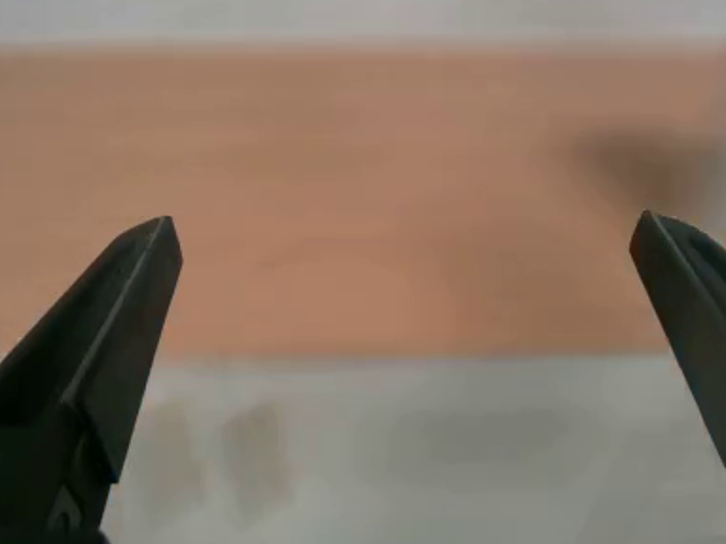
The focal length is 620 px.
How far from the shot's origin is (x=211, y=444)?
0.55 m

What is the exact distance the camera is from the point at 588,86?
73.9cm

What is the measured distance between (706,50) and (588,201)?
1.466ft

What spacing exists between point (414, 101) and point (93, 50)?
44.0cm

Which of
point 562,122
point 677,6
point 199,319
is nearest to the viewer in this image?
point 199,319

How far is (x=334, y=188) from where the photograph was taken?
22.35 inches

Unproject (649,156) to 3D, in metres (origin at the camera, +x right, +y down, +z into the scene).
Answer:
(0.288, -0.116, 0.615)

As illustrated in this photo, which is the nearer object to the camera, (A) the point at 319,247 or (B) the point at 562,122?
(A) the point at 319,247

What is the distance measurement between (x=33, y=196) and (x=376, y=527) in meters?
0.49

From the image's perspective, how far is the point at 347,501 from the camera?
637mm

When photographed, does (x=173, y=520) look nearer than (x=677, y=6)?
Yes

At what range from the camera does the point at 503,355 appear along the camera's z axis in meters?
0.43

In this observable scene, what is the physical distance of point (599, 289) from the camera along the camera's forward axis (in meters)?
0.47

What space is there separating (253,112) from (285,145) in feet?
0.27

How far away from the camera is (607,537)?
2.359ft

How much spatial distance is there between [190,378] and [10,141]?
358 mm

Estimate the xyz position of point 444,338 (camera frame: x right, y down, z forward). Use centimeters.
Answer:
(5.7, 4.6, 43.2)

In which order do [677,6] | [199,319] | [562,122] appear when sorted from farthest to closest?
[677,6]
[562,122]
[199,319]

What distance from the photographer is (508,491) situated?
0.62 metres

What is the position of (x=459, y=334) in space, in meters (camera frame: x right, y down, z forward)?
(0.068, 0.044, 0.435)

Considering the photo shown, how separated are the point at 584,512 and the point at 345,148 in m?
0.46

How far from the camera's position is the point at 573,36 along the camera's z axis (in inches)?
33.75

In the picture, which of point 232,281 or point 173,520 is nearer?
point 232,281
